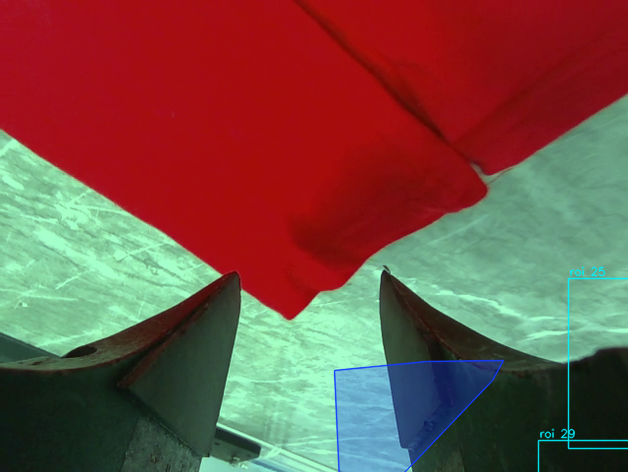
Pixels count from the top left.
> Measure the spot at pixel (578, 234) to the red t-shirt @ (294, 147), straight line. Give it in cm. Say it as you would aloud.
Twelve centimetres
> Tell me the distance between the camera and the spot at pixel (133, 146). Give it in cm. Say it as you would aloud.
Sixteen centimetres
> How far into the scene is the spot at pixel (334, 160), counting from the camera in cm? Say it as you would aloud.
Fifteen centimetres
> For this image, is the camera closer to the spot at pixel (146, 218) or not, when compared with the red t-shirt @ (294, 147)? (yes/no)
No
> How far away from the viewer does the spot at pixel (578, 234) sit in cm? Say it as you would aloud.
Sixteen centimetres
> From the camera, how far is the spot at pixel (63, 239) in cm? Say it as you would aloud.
Twenty-two centimetres
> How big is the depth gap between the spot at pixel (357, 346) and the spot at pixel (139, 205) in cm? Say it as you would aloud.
Six centimetres
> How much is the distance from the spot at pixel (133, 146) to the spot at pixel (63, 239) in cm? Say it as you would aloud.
Ten centimetres
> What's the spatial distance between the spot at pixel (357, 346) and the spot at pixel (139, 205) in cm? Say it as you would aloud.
Fifteen centimetres
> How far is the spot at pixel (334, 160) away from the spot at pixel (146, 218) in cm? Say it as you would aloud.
Ten centimetres
